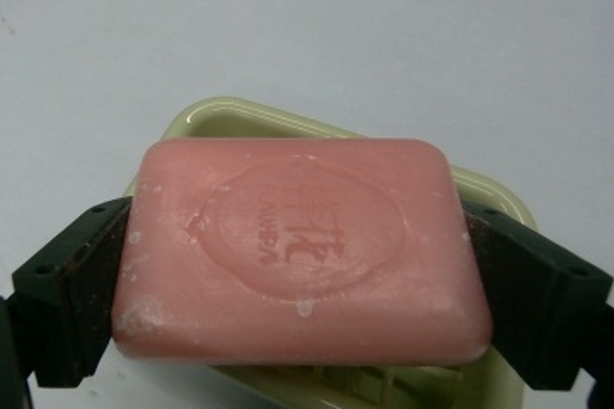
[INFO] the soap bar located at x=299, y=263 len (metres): 0.07
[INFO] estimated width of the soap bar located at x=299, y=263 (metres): 0.05
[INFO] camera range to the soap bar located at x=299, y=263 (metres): 0.07
